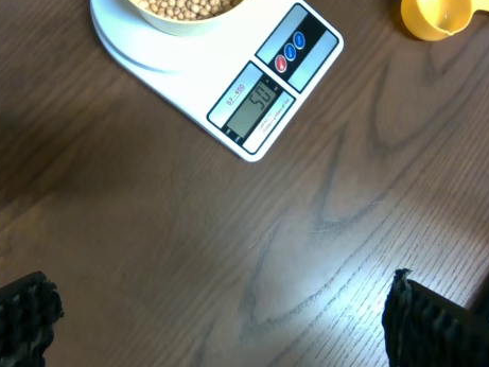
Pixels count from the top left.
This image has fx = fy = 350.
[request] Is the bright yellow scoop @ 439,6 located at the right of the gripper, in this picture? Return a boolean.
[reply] true
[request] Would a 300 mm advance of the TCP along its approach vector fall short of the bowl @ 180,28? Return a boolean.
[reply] false
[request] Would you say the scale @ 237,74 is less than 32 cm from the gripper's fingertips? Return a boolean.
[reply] true
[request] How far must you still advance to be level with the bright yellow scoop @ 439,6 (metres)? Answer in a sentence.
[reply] The forward distance from the fingertips along the gripper's axis to the bright yellow scoop @ 439,6 is 0.307 m.
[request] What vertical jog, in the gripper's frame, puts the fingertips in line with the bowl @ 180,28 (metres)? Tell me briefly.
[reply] You'd move 0.058 m up.
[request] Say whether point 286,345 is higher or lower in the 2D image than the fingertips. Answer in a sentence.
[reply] Point 286,345 is lower in the 2D image.
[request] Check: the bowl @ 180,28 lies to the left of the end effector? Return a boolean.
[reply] true
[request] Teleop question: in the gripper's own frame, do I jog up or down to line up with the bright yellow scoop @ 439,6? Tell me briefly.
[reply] Move the gripper up.
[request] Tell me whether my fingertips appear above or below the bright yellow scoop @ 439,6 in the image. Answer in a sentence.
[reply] In the image, the fingertips are below the bright yellow scoop @ 439,6.
